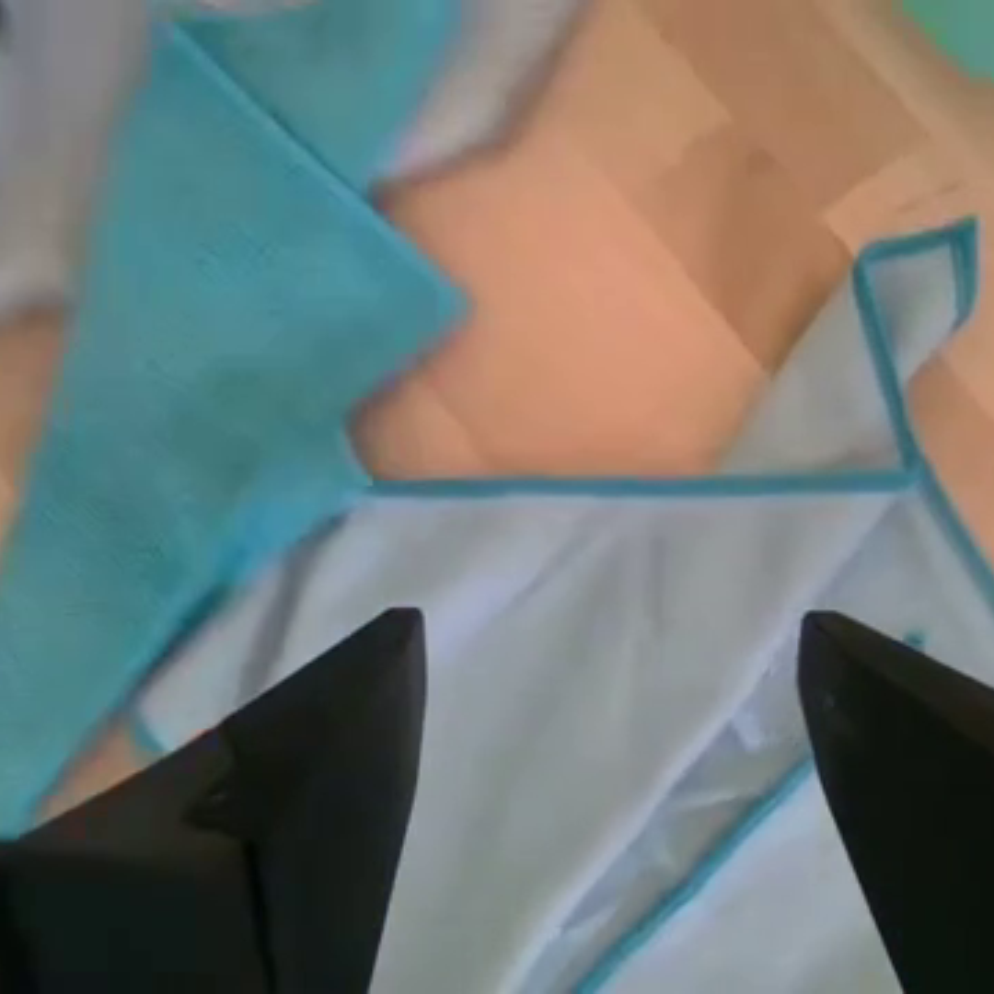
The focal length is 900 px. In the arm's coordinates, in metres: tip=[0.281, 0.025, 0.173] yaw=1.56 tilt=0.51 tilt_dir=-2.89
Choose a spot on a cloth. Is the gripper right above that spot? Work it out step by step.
Cloth: pixel (614, 595)
Spot straight below the gripper: (660, 627)
Error right in the picture ≈ -0.015 m
Error up in the picture ≈ 0.011 m
Picture right, in the arm's axes = (cos(yaw), sin(yaw)) = (cos(1.56), sin(1.56)) = (0.011, 1.000)
Picture up, in the arm's axes = (-sin(yaw), cos(yaw)) = (-1.000, 0.011)
Move = error right × picture right + error up × picture up = -0.015 × (0.011, 1.000) + 0.011 × (-1.000, 0.011) = (-0.011, -0.015) m
Goal = tip + move = (0.281, 0.025) + (-0.011, -0.015) = (0.270, 0.010) m
Length of the move = √((-0.011)² + (-0.015)²) = 0.019 m
Lined up (within 0.02 m)? 0.019 < 0.02, so yes
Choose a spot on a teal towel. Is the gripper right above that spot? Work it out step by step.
Teal towel: pixel (263, 305)
Spot straight below the gripper: (660, 627)
Error right in the picture ≈ -0.138 m
Error up in the picture ≈ 0.114 m
Picture right, in the arm's axes = (cos(yaw), sin(yaw)) = (cos(1.56), sin(1.56)) = (0.011, 1.000)
Picture up, in the arm's axes = (-sin(yaw), cos(yaw)) = (-1.000, 0.011)
Move = error right × picture right + error up × picture up = -0.138 × (0.011, 1.000) + 0.114 × (-1.000, 0.011) = (-0.116, -0.137) m
Goal = tip + move = (0.281, 0.025) + (-0.116, -0.137) = (0.165, -0.112) m
Length of the move = √((-0.116)² + (-0.137)²) = 0.180 m
Lined up (within 0.02 m)? 0.180 ≥ 0.02, so no
